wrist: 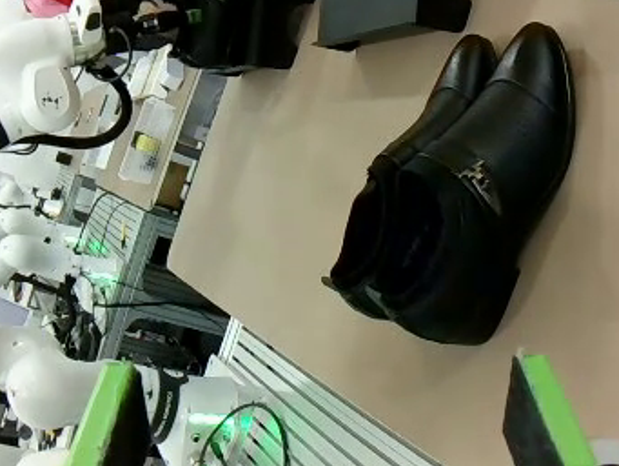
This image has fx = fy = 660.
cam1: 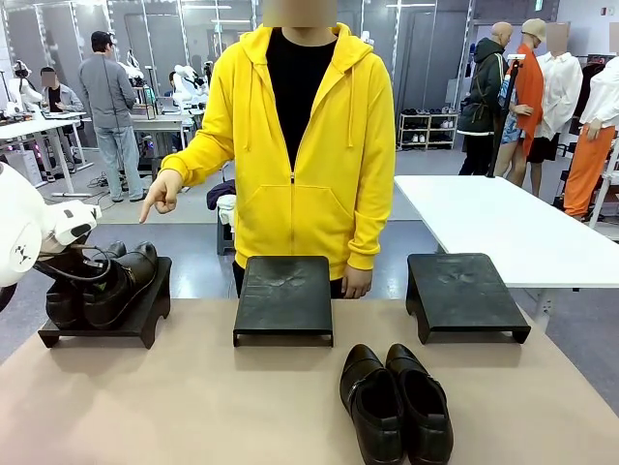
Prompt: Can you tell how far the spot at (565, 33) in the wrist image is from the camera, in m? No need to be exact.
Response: Roughly 0.52 meters from the viewpoint.

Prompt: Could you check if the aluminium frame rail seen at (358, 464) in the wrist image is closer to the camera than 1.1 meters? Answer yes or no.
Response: yes

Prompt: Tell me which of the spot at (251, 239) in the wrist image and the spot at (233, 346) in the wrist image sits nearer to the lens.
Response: The spot at (251, 239) in the wrist image.

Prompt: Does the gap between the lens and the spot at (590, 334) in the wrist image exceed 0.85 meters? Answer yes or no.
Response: no

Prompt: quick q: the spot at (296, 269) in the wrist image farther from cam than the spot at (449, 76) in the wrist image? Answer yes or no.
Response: yes

